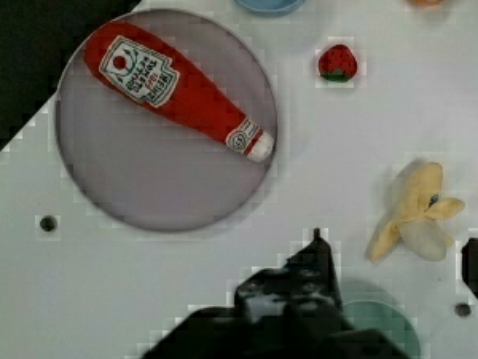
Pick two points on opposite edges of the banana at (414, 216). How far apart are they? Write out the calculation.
True span ≈ 7.1 cm
Opposite edges: (395, 206), (448, 236)
Span in pixels = √((448 − 395)² + (236 − 206)²) = 61 px
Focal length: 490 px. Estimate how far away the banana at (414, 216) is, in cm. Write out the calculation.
Depth = focal length × true span ÷ span in pixels = 490 × 7.1 ÷ 61 = 57.0 cm
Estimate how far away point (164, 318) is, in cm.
57.1
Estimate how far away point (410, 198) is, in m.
0.557
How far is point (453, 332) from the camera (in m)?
0.572
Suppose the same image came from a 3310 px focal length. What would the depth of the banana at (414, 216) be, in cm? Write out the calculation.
Depth = focal length × true span ÷ span in pixels = 3310 × 7.1 ÷ 61 = 385.3 cm
